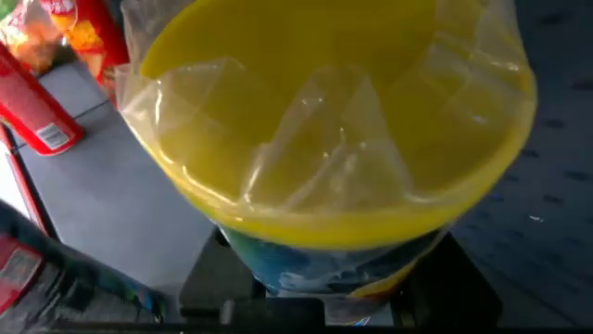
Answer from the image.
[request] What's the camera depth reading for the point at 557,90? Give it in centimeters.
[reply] ~15.9 centimetres
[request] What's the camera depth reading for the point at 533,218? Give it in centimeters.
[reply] ~21.4 centimetres
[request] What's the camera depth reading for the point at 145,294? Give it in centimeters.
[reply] ~24.7 centimetres
